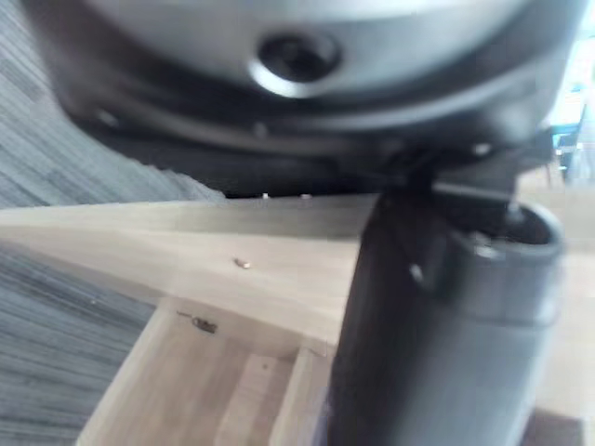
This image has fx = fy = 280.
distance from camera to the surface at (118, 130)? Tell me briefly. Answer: Approximately 7.1 cm.
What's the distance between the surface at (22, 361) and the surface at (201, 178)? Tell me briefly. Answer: Around 68.0 cm, point to point.
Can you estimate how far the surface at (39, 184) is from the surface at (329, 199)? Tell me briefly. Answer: Roughly 65.0 cm.
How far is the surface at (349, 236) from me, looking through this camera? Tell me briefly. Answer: Approximately 6.9 cm.
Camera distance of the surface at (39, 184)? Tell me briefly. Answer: Estimated at 49.3 cm.
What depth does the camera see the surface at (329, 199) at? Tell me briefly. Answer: Estimated at 7.4 cm.
